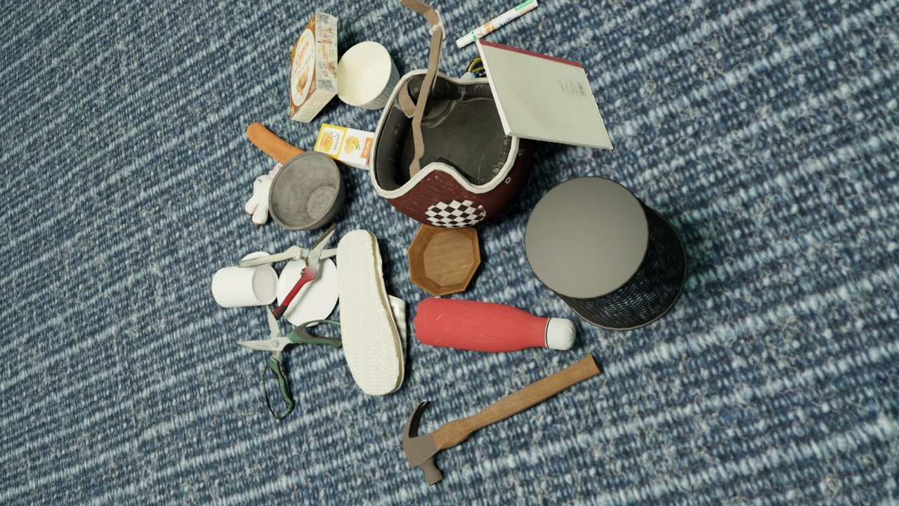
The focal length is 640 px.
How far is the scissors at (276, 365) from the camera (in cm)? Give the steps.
Opposite edges: (338, 322), (270, 412)
Actual span parallel to the image plane ≈ 19.4 cm
Span in the image = √((338 - 270)² + (412 - 322)²) = 113 px
Depth = focal length · actual span / span in the image = 640 · 19.4 / 113 = 109.9 cm
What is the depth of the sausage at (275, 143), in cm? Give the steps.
Opposite edges: (247, 126), (294, 156)
Actual span parallel to the image plane ≈ 10.4 cm
Span in the image = √((294 - 247)² + (156 - 126)²) = 56 px
Depth = focal length · actual span / span in the image = 640 · 10.4 / 56 = 118.9 cm
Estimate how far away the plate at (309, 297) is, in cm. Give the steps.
Opposite edges: (298, 259), (298, 325)
Actual span parallel to the image plane ≈ 11.7 cm
Span in the image = 325 - 259 = 66 px
Depth = focal length · actual span / span in the image = 640 · 11.7 / 66 = 113.5 cm
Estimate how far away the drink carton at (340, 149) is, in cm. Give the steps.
Opposite edges: (316, 141), (370, 151)
Actual span parallel to the image plane ≈ 9.7 cm
Span in the image = √((370 - 316)² + (151 - 141)²) = 55 px
Depth = focal length · actual span / span in the image = 640 · 9.7 / 55 = 112.9 cm
